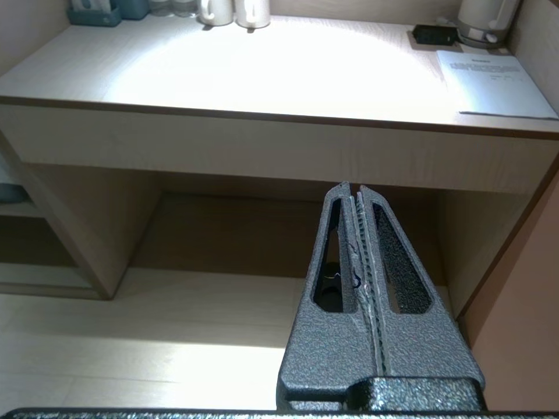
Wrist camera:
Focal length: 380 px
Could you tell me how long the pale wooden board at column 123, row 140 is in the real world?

Estimated 44.1 inches.

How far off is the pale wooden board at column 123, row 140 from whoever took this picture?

Looks like 30.4 inches.

